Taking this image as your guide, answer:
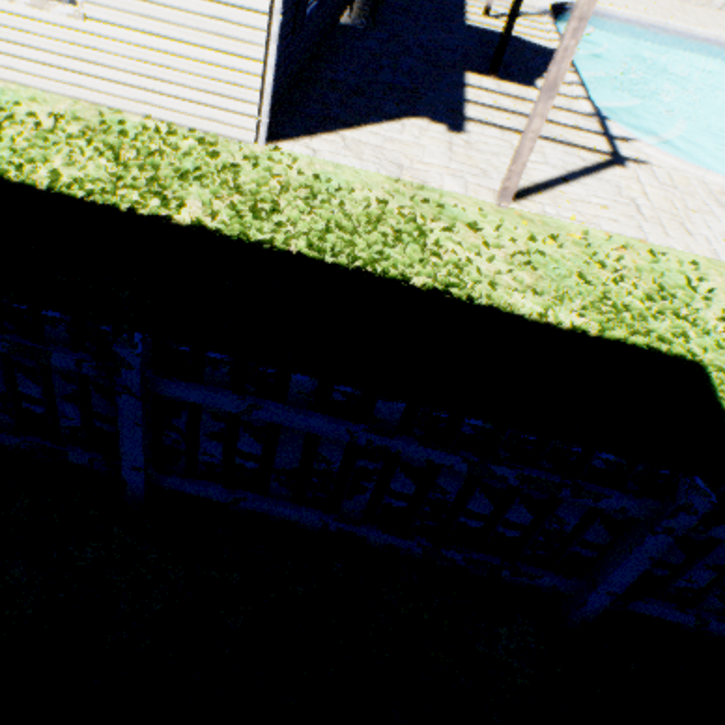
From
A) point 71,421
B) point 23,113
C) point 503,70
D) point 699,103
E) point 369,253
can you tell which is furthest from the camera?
point 699,103

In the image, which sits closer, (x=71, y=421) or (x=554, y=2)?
(x=71, y=421)

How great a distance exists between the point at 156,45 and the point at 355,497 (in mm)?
5688

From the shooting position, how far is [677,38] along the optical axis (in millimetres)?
18444

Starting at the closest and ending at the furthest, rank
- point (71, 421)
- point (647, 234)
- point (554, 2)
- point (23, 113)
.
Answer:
point (71, 421) → point (23, 113) → point (647, 234) → point (554, 2)

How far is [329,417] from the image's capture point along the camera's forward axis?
2927mm

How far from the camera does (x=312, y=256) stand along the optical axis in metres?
5.50

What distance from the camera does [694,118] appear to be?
19.9 meters

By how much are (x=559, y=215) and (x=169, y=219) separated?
4683 millimetres

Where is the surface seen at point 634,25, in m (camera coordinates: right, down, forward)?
(8.60, -10.78, 18.32)

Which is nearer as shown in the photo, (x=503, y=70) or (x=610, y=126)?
(x=610, y=126)

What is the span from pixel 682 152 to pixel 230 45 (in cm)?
1567

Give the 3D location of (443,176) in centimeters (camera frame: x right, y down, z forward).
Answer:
(102, -240, 744)

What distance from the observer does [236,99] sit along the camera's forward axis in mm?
6602

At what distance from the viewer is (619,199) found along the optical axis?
8051 millimetres

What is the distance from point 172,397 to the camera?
3.00 meters

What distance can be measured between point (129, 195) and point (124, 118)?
1.80 meters

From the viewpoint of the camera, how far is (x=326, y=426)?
2.93m

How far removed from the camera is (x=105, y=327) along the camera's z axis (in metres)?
2.74

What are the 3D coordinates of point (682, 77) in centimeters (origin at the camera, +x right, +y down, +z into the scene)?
(1047, -945, 1924)

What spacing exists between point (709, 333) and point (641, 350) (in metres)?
1.01

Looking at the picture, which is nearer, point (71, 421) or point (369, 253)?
point (71, 421)

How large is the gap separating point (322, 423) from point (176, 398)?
0.76 m
